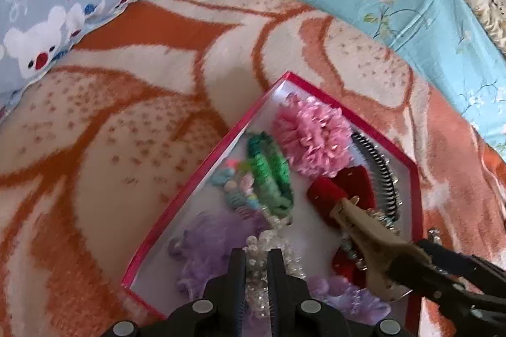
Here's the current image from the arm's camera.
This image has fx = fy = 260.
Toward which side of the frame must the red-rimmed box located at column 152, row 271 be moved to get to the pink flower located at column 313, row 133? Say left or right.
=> Right
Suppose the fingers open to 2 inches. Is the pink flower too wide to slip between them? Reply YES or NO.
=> YES
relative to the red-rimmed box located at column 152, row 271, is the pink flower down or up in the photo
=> Up
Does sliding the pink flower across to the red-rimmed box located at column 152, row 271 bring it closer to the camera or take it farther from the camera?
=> Closer
